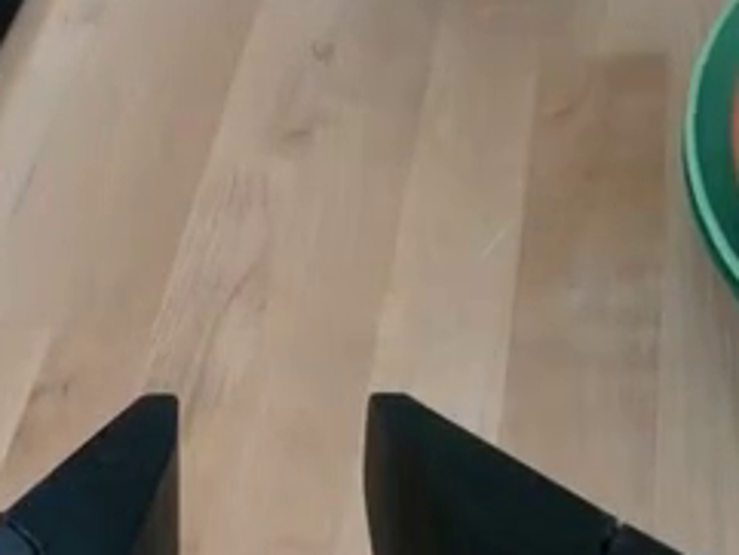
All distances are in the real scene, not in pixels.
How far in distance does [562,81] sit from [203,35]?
0.180 meters

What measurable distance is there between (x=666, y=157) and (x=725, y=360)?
0.278 feet

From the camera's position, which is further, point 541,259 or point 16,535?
point 541,259

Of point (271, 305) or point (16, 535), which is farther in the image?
point (271, 305)

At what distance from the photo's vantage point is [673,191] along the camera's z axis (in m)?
0.370

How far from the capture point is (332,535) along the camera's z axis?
32.4 cm

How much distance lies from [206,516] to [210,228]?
0.425 ft

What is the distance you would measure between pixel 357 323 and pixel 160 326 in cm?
8.1

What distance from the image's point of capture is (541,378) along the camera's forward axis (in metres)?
0.340

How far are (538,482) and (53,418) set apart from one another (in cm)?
32.4

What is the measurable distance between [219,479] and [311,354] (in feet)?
0.188

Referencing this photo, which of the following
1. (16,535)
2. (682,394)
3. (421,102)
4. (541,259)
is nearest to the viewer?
(16,535)

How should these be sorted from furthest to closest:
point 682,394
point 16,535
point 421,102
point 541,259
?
point 421,102 > point 541,259 > point 682,394 > point 16,535

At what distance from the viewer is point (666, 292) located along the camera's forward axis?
0.348 metres

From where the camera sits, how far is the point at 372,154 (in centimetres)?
41.5

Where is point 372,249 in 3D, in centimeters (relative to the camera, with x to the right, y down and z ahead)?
(-0.1, -1.1, 38.7)

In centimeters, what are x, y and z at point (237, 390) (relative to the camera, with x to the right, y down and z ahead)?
(-4.9, 4.2, 36.3)

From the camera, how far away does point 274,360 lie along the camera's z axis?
0.368 m

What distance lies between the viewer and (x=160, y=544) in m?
0.081

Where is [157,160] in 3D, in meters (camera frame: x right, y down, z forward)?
(-0.098, -0.054, 0.447)

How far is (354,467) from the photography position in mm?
336

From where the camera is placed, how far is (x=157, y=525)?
0.078 meters
